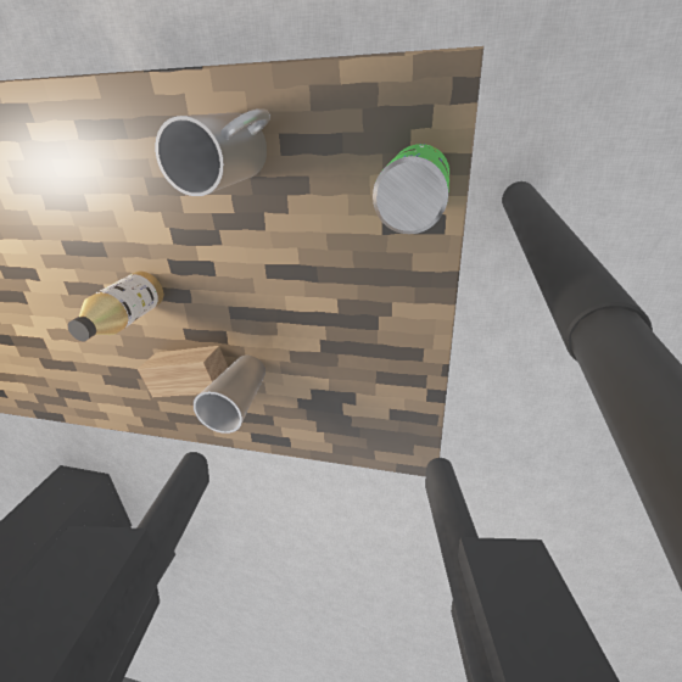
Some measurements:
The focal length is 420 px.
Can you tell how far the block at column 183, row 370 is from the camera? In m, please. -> 0.633 meters
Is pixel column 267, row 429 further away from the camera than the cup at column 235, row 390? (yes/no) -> Yes
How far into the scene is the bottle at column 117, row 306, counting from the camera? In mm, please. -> 546 millimeters
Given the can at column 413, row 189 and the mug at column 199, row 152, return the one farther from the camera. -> The mug
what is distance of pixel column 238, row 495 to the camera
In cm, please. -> 215.9 centimeters
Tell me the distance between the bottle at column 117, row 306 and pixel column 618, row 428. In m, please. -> 0.573 meters
